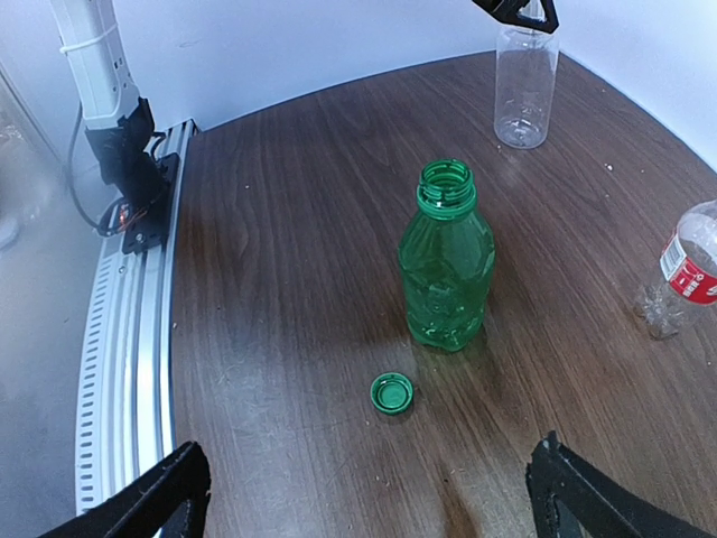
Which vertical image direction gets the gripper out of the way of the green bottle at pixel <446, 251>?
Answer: down
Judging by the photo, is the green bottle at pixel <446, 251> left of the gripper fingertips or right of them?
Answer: right
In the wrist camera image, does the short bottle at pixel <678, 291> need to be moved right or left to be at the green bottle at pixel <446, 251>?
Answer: left
